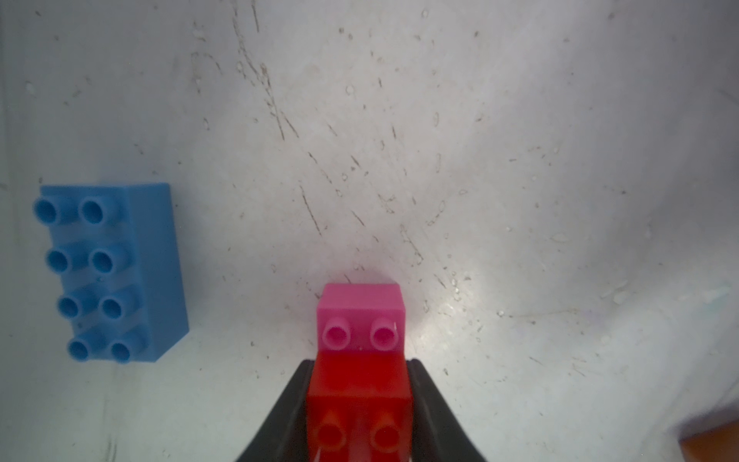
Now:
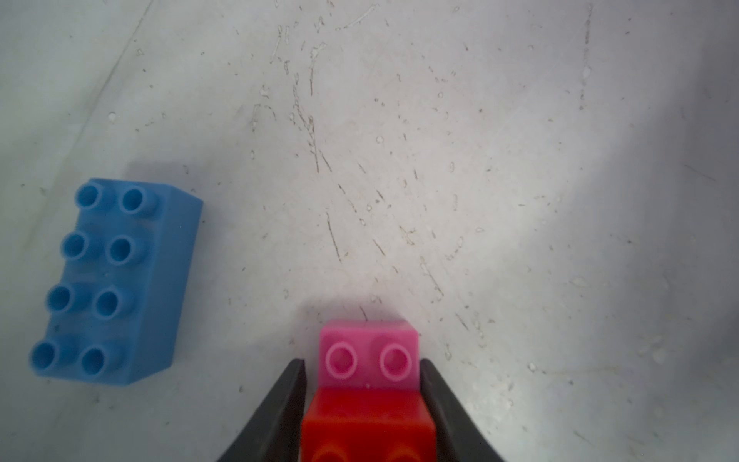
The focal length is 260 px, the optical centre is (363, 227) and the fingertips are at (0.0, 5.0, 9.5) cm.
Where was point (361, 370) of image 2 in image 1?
[353, 341]
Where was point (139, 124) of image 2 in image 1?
[66, 95]
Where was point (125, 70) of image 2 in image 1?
[14, 17]
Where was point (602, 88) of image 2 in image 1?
out of view
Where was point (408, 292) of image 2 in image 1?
[389, 258]
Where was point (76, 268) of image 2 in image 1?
[70, 279]
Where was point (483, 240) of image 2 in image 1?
[466, 202]
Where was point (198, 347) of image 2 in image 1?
[207, 315]
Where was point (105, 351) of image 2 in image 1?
[127, 344]
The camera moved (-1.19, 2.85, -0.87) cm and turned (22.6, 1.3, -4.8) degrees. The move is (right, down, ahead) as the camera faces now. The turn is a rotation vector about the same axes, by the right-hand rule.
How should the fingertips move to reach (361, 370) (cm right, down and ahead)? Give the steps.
In image 1: (353, 341)
Lens distortion: small
Corrected for the turn = (353, 341) rotated by (-22.6, -1.3, 4.8) degrees = (325, 497)
Parallax in y = 497 − 370 = 127 px
Pixels from centre = 497 − 227 = 270 px
Depth = (focal length × move down − pixels from centre × move ahead) ÷ parallax = (260 × 2.85 − 270 × (-0.87)) ÷ 127 = (741 − (-234.9)) ÷ 127 = 975.9 ÷ 127 = 7.7 cm
Right of the camera ≈ -0.1 cm
Down from the camera ≈ 4.0 cm
Offset = (right, down, depth) − fingertips = (-0.1, 4.0, 7.7) − (0.0, 5.0, 9.5) = (-0.1, -1.0, -1.8) cm
Between the fingers? maybe
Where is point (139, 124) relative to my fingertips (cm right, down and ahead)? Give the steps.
In image 1: (66, 95)
Lens distortion: small
Corrected for the turn = (66, 95) rotated by (-22.6, -1.3, 4.8) degrees = (97, 184)
Parallax in y = 184 − 124 = 60 px
Pixels from centre = 184 − 227 = -43 px
Depth = (focal length × move down − pixels from centre × move ahead) ÷ parallax = (260 × 2.85 − (-43) × (-0.87)) ÷ 60 = (741 − 37.41) ÷ 60 = 703.59 ÷ 60 = 11.7 cm
Right of the camera ≈ -10.1 cm
Down from the camera ≈ -4.4 cm
Offset = (right, down, depth) − fingertips = (-10.1, -4.4, 11.7) − (0.0, 5.0, 9.5) = (-10.1, -9.4, 2.2) cm
Between the fingers? no
